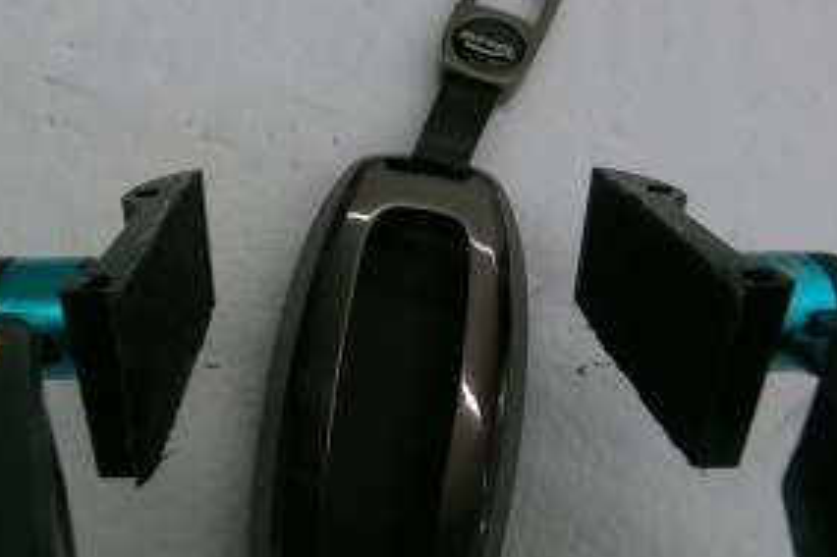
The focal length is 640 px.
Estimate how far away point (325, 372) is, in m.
0.097
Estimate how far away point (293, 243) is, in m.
0.124
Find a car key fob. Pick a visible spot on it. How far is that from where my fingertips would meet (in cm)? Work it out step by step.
Where the fingertips would meet: pixel (394, 287), depth ≈ 11.2 cm
Car key fob: pixel (399, 361), depth ≈ 10.0 cm
Forward = object depth - fingertip depth = 10.0 - 11.2 = -1.2 cm
Right of the fingertips ≈ 0.0 cm
Down from the fingertips ≈ 1.1 cm
Distance = sqrt(forward^2 + right^2 + down^2) = sqrt((-1.2)^2 + 0.0^2 + 1.1^2) = 1.6 cm
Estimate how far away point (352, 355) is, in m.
0.100
